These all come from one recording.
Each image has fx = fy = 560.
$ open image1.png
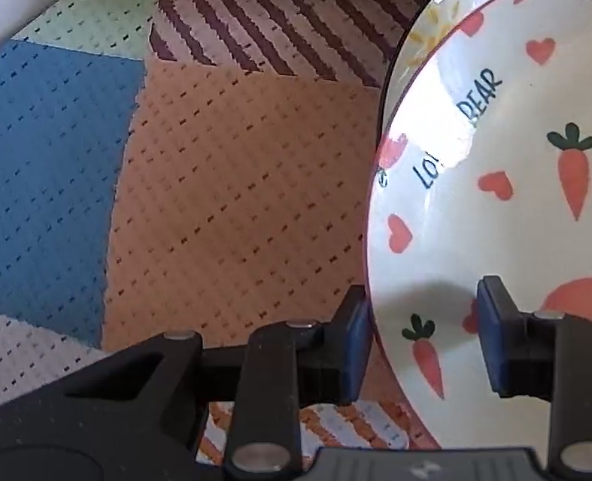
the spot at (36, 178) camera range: 0.229 m
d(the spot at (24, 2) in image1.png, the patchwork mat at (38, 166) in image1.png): 0.082 m
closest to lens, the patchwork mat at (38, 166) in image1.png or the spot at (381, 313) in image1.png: The spot at (381, 313) in image1.png
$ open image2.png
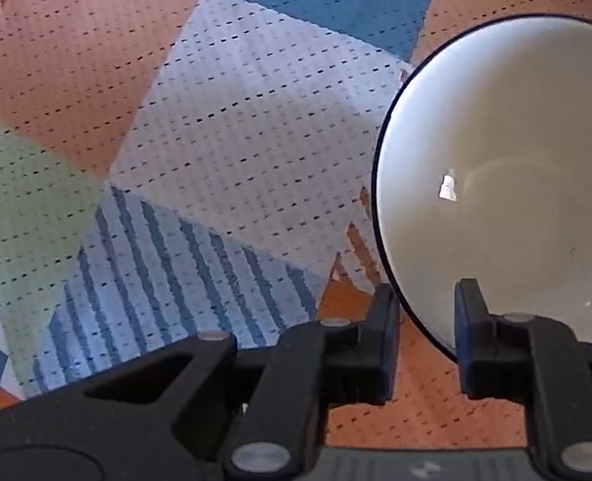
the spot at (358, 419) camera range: 0.245 m
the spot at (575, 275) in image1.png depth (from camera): 0.161 m
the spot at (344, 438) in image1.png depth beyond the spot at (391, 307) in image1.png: 0.054 m
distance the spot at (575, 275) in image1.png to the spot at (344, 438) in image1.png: 0.104 m
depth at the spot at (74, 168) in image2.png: 0.282 m
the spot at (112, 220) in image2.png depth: 0.275 m
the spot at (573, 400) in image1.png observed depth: 0.070 m
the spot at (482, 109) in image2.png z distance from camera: 0.179 m
